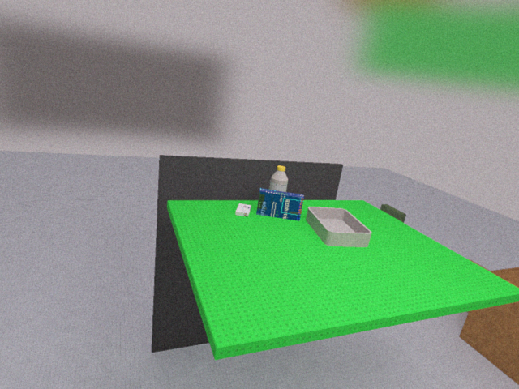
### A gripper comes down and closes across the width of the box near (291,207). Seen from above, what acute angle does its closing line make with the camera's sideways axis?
Approx. 88°

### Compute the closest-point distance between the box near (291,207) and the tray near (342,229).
Approx. 22 mm

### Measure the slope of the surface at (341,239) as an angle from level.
Approx. 90°

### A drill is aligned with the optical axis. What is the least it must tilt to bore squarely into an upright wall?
Approx. 18°

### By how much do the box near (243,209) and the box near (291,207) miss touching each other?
Approx. 24 mm

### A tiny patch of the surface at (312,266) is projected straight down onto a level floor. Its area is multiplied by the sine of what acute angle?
Approx. 90°

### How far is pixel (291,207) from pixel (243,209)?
Approx. 167 mm

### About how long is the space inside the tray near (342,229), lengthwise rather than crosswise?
Approx. 197 mm

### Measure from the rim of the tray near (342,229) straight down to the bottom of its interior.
Approx. 42 mm

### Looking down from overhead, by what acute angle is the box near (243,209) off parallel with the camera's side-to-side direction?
Approx. 85°

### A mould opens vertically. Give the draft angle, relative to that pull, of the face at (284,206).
Approx. 0°

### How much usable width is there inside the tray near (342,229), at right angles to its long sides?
Approx. 140 mm

